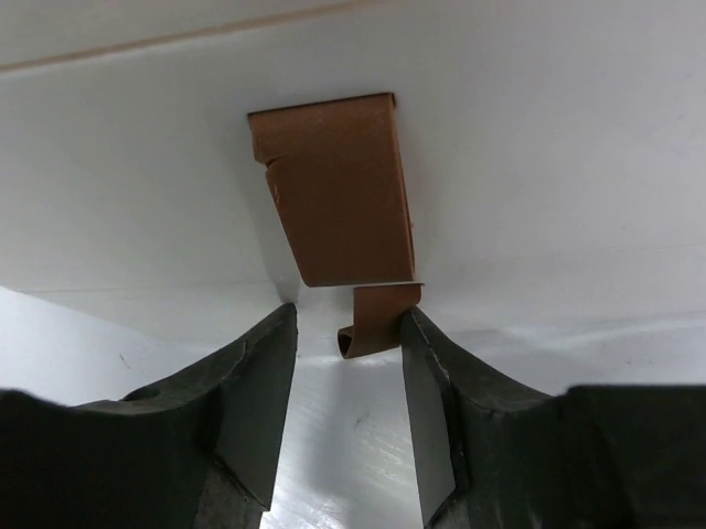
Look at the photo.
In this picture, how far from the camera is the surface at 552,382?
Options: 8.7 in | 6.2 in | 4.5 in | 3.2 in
6.2 in
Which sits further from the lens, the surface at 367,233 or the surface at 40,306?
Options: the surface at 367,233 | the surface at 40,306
the surface at 40,306
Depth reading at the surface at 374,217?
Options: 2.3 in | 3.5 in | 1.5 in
3.5 in
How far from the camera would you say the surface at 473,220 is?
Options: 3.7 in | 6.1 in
3.7 in
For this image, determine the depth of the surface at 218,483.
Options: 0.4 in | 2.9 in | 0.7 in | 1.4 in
2.9 in
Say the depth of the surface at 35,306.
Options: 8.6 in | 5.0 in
8.6 in
